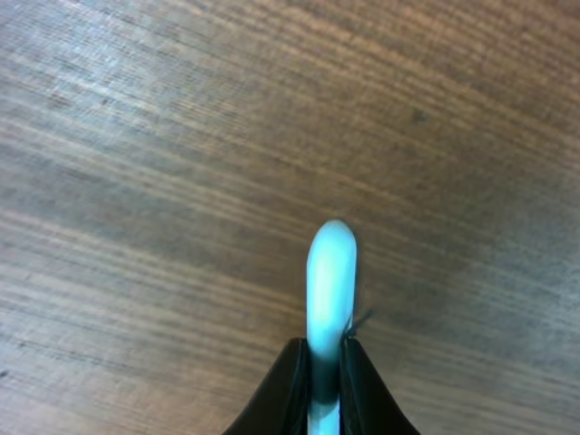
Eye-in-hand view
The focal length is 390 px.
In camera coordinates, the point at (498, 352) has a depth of 11.3 centimeters.
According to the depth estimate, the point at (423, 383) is 11.4 centimeters from the camera.
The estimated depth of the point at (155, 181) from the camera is 10.0 centimeters.
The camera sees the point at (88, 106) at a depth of 9.6 centimeters.
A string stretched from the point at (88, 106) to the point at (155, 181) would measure 2.2 centimeters.
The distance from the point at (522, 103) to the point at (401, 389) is 8.8 centimeters.
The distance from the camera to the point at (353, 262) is 10.2 centimeters.
